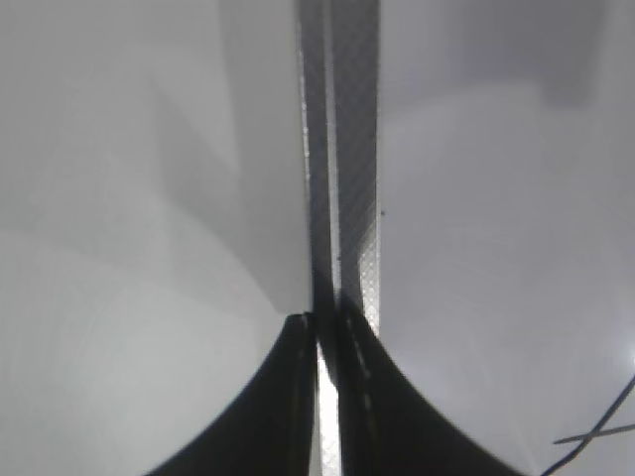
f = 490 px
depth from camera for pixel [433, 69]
11.2 centimetres
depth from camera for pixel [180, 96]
11.9 centimetres
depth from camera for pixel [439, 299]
13.4 centimetres
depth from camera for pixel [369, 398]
8.1 centimetres
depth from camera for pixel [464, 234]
12.8 centimetres
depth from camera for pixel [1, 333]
14.1 centimetres
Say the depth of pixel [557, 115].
11.8 centimetres
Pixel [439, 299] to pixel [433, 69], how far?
6.1 centimetres
